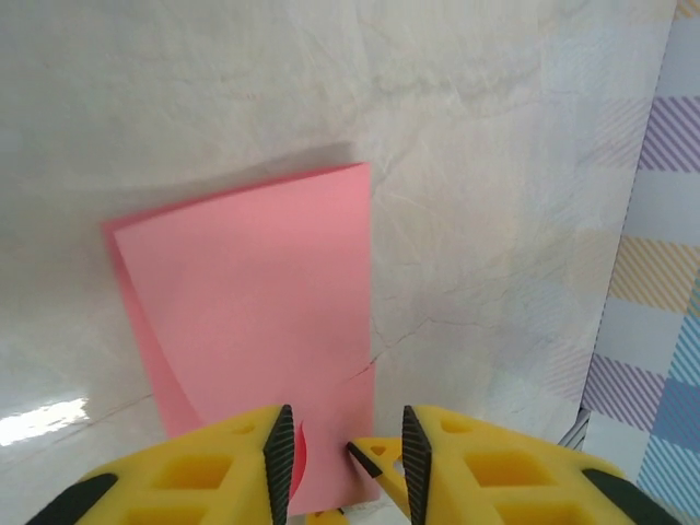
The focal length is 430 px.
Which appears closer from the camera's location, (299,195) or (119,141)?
(119,141)

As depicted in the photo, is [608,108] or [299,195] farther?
[608,108]

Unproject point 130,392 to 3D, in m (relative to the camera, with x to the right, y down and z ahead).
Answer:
(-0.064, 0.038, 0.128)

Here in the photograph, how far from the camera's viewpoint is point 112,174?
0.111 meters

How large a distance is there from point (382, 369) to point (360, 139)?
0.376ft

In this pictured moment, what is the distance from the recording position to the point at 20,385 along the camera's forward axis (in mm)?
107

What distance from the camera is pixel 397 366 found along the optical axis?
22.9cm

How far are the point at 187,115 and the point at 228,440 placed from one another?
90mm

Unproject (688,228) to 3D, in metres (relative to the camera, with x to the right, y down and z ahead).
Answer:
(0.433, -0.045, 0.534)

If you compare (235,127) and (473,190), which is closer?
(235,127)

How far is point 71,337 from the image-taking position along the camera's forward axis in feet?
0.370

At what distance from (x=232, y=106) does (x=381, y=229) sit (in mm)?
87

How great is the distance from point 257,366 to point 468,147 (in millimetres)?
156

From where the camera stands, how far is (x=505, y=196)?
272 mm

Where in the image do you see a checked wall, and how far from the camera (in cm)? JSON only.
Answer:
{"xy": [656, 273], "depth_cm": 56.2}

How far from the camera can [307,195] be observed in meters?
0.149

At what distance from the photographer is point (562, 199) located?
0.346m

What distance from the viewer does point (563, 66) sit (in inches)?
11.41
